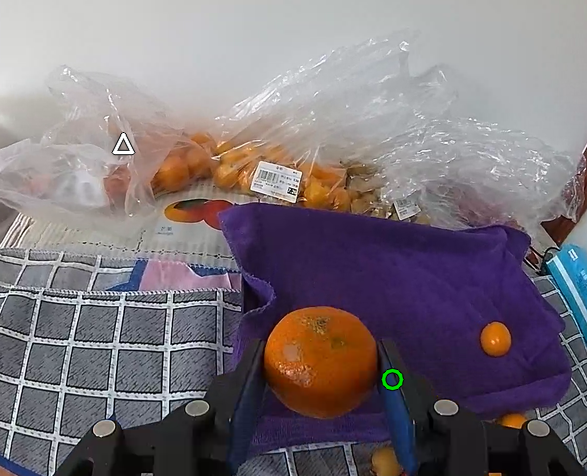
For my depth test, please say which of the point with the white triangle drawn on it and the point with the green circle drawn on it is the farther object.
The point with the white triangle drawn on it.
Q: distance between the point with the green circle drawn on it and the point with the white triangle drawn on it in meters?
0.24 meters.
